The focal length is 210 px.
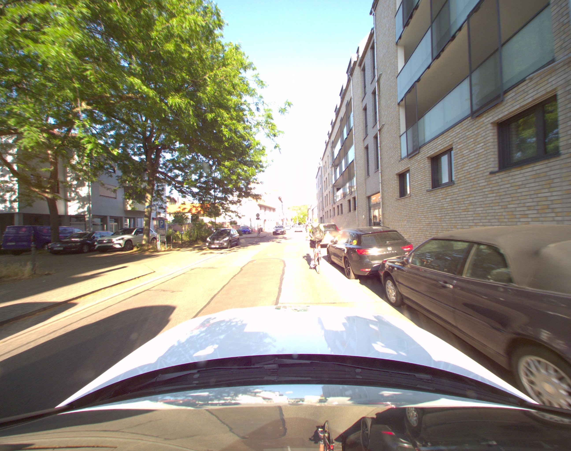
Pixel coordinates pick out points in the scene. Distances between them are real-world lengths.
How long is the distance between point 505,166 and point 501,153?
1.15ft

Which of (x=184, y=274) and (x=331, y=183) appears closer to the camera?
(x=184, y=274)

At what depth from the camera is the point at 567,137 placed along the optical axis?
3864 millimetres

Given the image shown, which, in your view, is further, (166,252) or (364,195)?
(364,195)

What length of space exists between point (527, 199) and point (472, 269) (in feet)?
13.2

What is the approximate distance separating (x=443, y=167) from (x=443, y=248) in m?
6.54

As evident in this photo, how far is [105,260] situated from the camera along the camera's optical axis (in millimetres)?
10618

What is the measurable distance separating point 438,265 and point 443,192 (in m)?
5.64

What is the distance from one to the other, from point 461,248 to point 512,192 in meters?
3.98

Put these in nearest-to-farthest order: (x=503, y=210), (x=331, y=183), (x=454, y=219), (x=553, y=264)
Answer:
(x=553, y=264) → (x=503, y=210) → (x=454, y=219) → (x=331, y=183)

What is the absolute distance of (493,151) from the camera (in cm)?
545

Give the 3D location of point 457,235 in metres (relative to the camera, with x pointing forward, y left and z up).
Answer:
(2.65, -2.09, -0.14)

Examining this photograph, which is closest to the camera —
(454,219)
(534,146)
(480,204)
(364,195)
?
(534,146)

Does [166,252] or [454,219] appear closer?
[454,219]

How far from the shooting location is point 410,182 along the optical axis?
366 inches

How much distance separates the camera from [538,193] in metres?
4.36

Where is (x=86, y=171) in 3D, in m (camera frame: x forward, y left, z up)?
(16.22, 15.42, 3.98)

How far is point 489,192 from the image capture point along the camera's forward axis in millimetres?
5490

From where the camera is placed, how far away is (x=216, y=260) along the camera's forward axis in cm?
1026

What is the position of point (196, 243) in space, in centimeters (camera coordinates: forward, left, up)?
(1912, 830, -169)

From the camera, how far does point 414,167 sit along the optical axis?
895 centimetres

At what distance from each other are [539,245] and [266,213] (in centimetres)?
5649

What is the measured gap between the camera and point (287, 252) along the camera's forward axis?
1236 cm
